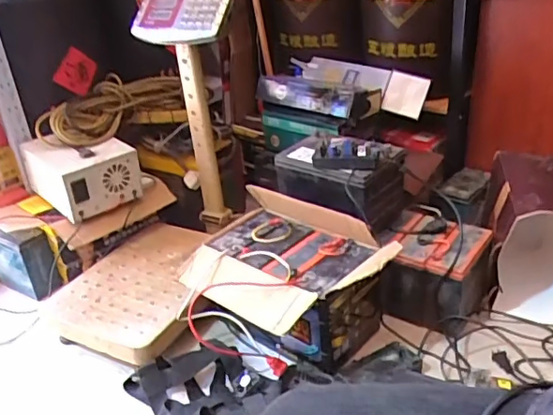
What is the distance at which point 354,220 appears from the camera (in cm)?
101.8

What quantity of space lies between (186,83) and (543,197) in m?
0.791

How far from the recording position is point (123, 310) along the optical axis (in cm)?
112.1

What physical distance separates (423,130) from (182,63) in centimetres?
67.4

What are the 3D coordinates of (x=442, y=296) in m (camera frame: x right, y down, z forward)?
(0.332, 0.178, 1.088)

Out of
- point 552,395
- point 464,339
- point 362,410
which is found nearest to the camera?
point 552,395

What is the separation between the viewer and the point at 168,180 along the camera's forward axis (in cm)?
146.2

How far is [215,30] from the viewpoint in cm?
105.4

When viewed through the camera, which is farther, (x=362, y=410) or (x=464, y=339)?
(x=464, y=339)

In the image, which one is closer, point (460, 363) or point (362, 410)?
point (362, 410)

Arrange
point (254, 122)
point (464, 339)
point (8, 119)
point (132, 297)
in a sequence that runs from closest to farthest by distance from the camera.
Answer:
point (464, 339) < point (132, 297) < point (8, 119) < point (254, 122)

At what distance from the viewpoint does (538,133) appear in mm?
1290

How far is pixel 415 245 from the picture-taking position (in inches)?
43.92

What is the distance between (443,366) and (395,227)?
305 mm

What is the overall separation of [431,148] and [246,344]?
74.5 centimetres

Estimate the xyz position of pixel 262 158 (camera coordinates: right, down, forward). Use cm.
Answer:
(-3.8, -13.5, 151.1)

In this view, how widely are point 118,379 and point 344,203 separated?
0.575m

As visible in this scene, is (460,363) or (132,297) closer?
(460,363)

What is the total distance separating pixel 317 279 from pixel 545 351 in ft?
1.549

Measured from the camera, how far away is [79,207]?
1.227 meters

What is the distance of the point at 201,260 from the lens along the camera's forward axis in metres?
1.100

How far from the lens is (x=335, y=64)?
1438 millimetres

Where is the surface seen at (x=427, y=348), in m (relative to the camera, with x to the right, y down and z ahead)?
(0.305, 0.286, 1.100)
